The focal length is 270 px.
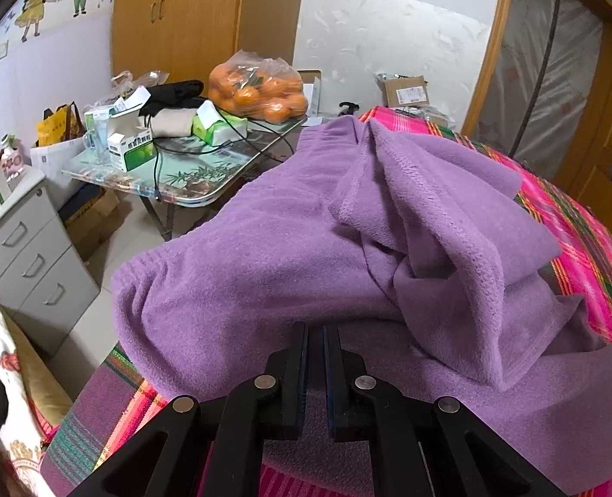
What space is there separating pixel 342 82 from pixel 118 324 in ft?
4.745

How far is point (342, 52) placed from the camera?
3.550ft

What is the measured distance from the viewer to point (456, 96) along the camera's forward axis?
3.312ft

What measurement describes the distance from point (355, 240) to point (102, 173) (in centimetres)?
62.1

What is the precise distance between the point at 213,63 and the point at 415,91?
0.863m

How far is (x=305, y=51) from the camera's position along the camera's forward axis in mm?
1133

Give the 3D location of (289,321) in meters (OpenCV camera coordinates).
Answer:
(-0.008, 0.034, 0.123)

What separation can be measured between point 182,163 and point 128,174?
12.5 cm

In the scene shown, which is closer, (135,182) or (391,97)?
(135,182)

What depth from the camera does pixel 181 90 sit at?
0.583m

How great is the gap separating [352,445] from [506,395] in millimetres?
90

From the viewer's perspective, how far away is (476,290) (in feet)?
0.298

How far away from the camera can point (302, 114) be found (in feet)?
2.461

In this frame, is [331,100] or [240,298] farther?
[331,100]

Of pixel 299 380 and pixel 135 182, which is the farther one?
pixel 135 182

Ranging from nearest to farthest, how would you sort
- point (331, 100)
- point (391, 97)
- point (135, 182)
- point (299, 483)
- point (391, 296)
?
point (299, 483)
point (391, 296)
point (135, 182)
point (391, 97)
point (331, 100)

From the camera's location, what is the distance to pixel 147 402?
93 millimetres

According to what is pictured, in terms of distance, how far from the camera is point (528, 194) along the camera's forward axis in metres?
0.321

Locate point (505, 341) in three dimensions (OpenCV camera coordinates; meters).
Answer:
(0.119, 0.054, 0.119)

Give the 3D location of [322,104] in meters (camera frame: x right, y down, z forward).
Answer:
(0.084, -0.793, 1.308)

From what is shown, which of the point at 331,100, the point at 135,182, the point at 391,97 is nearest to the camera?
the point at 135,182

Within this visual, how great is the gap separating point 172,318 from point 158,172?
47.0 centimetres

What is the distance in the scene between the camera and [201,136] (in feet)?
1.902
